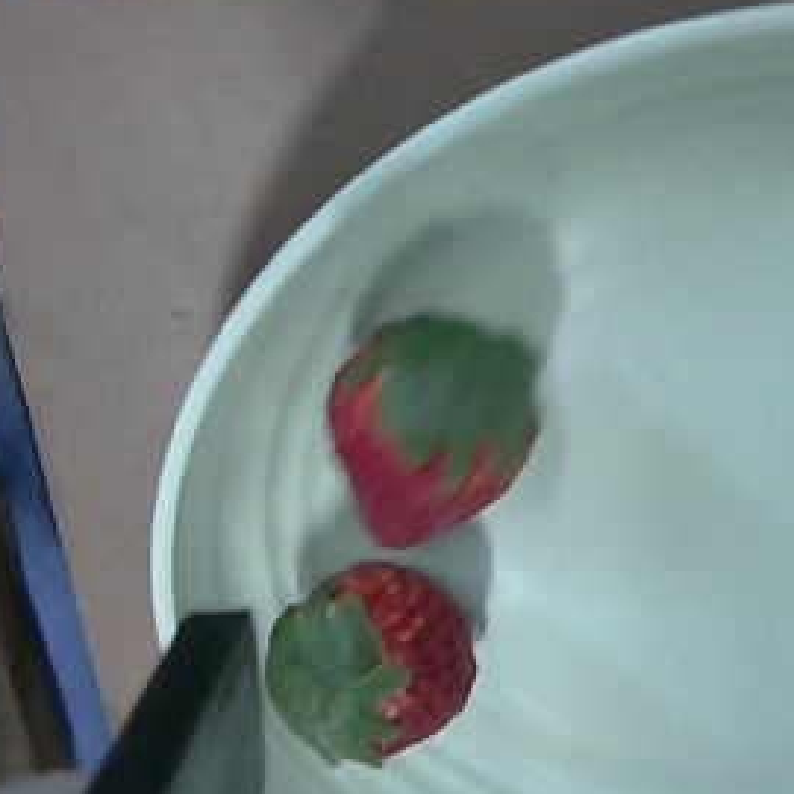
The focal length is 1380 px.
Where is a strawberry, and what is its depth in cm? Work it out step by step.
Location: (369, 666)
Opposite edges: (287, 719), (456, 606)
Size in pixels = sqrt((456 - 287)**2 + (719 - 606)**2) = 203 px
Real size ~ 3.2 cm
Distance = focal length * real size / size in pixels = 1380 * 3.2 / 203 = 21.8 cm
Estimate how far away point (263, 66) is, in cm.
19.3
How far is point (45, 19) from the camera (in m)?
0.189
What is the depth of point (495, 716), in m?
0.247
